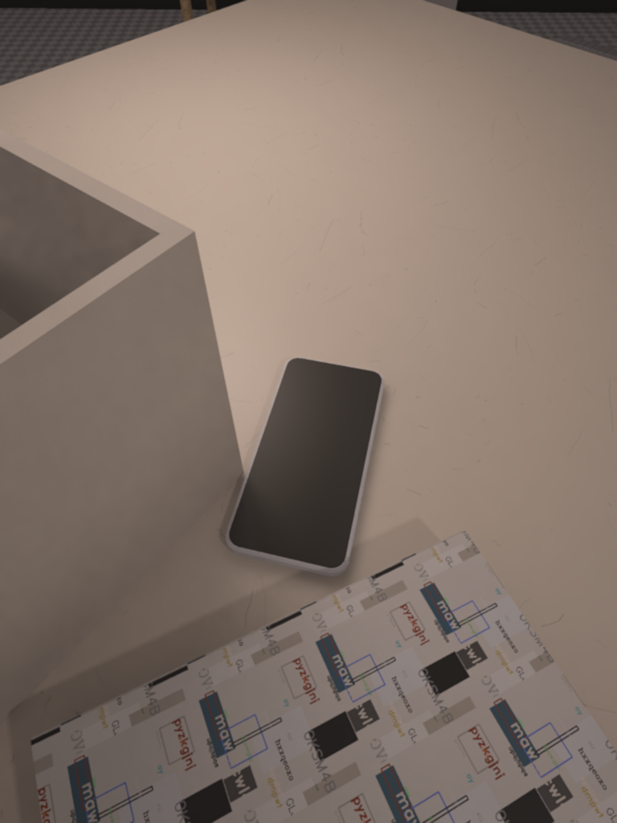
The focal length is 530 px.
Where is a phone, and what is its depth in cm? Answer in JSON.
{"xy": [308, 468], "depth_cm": 31.5}
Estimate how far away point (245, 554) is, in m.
0.288
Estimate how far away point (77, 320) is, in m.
0.163
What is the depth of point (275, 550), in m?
0.285
